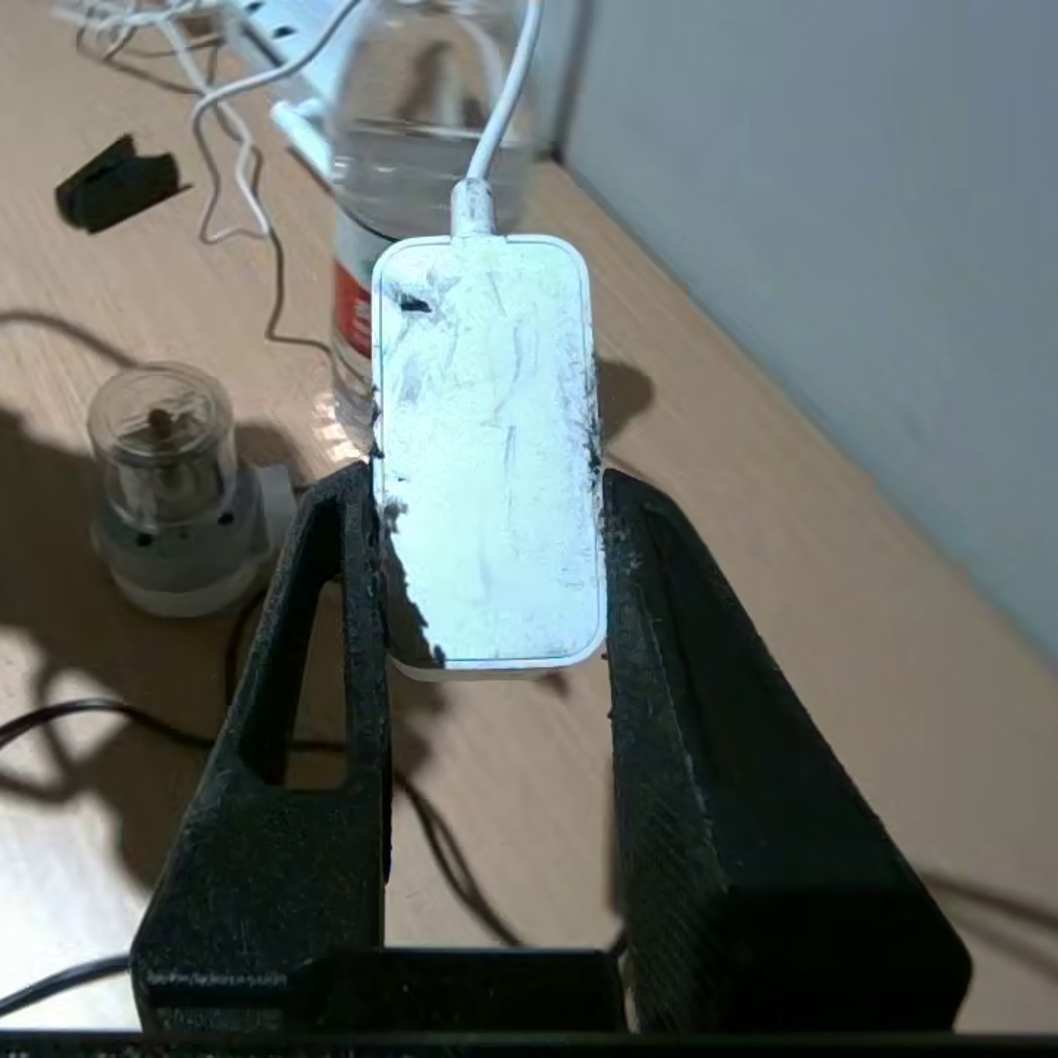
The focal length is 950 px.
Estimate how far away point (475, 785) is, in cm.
33.6
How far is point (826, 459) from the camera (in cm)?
43.5
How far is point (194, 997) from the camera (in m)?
0.065
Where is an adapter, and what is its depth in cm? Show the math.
Pixel: (490, 454)
Opposite edges: (375, 433), (598, 422)
Span in the image = √((598 - 375)² + (433 - 422)²) = 223 px
Actual span ≈ 2.6 cm
Distance from the camera = focal length · actual span / span in the image = 950 · 2.6 / 223 = 11.1 cm
